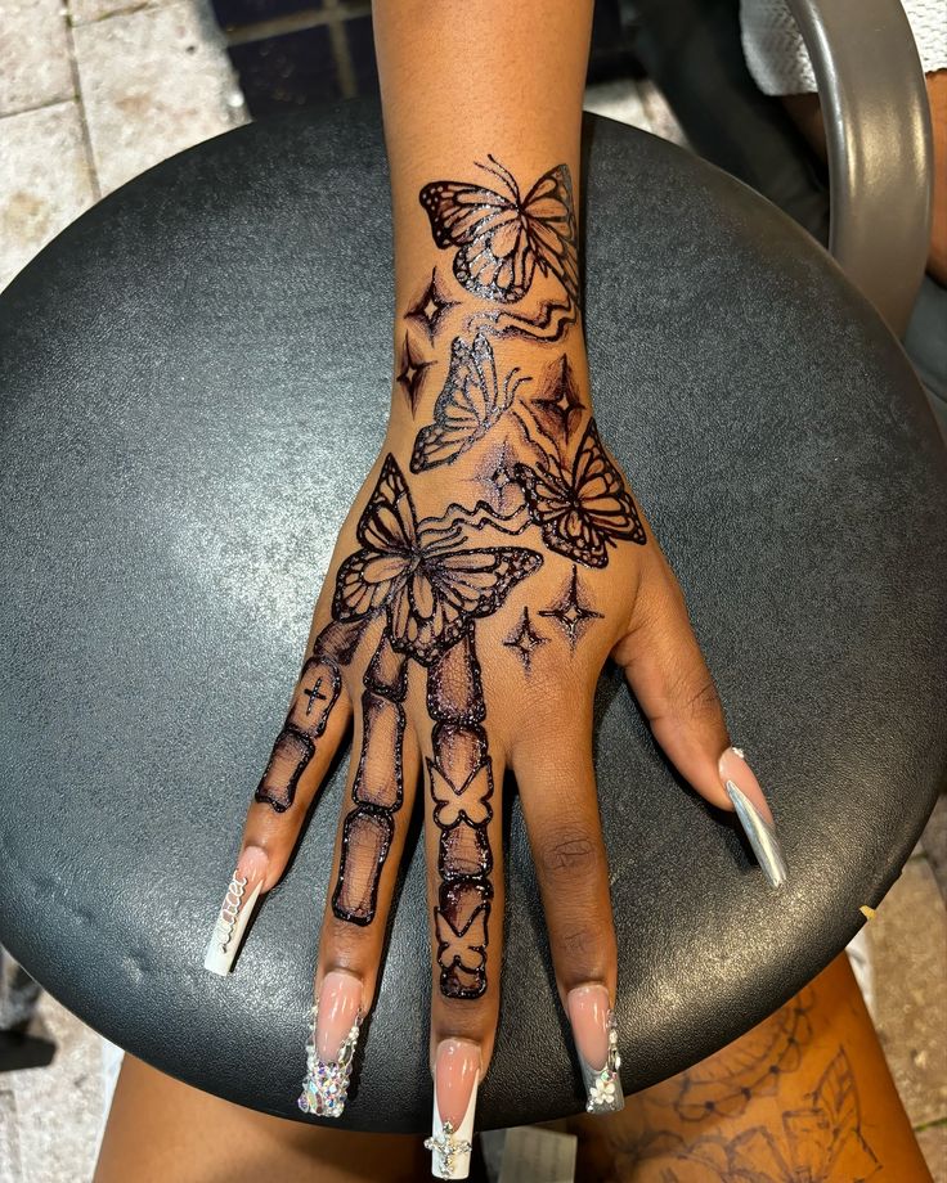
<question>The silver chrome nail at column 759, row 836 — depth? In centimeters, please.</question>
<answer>Its depth is about 40.7 cm.</answer>
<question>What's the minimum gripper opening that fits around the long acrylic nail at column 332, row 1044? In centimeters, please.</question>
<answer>roughly 1.4 cm</answer>
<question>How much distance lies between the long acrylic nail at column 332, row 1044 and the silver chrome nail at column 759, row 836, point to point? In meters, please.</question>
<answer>My estimate is 0.136 m.</answer>
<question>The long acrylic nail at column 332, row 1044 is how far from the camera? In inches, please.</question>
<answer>Depth: 15.4 in.</answer>
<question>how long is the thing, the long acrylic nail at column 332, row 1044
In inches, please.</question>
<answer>It measures roughly 1.6 in.</answer>
